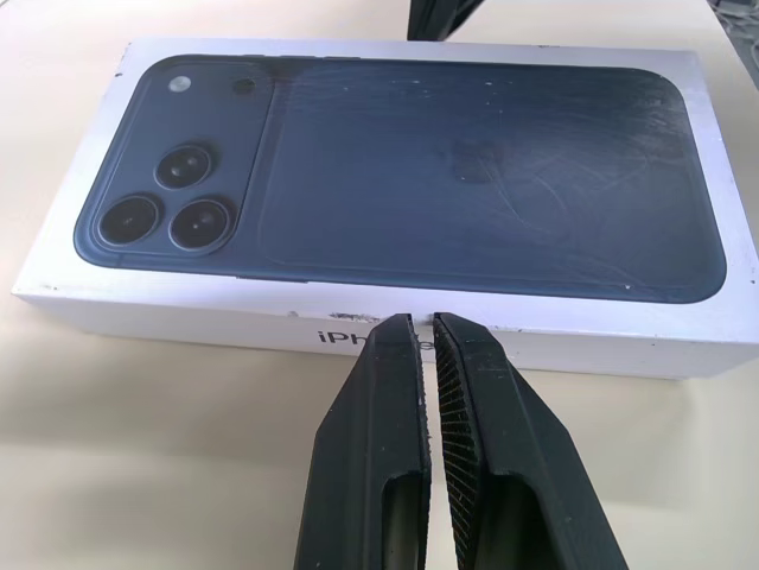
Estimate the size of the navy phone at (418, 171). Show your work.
Physical size ≈ 16.4 cm
Edge pixels: (106, 154), (706, 188)
Size in pixels = √((706 - 106)² + (188 - 154)²) = 601 px
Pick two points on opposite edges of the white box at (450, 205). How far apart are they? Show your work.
Physical size ≈ 17.9 cm
Edge pixels: (60, 191), (743, 217)
Size in pixels = √((743 - 60)² + (217 - 191)²) = 683 px
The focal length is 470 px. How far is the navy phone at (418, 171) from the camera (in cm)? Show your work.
Depth = focal length × physical size / size in pixels = 470 × 16.4 / 601 = 12.8 cm
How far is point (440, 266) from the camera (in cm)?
11.0
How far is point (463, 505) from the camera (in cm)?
6.7
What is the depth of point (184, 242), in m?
0.122
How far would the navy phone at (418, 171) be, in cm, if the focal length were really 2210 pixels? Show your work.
Depth = focal length × physical size / size in pixels = 2210 × 16.4 / 601 = 60.3 cm
